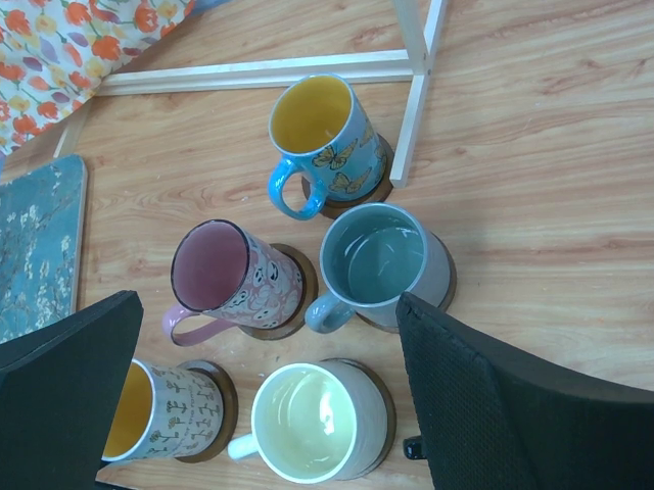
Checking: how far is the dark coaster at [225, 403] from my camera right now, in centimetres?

46.9 cm.

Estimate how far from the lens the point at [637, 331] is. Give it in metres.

0.371 m.

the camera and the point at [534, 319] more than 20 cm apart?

Yes.

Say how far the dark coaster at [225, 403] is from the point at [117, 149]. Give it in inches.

17.9 in.

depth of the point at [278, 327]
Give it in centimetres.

47.5 cm.

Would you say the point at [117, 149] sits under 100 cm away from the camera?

Yes.

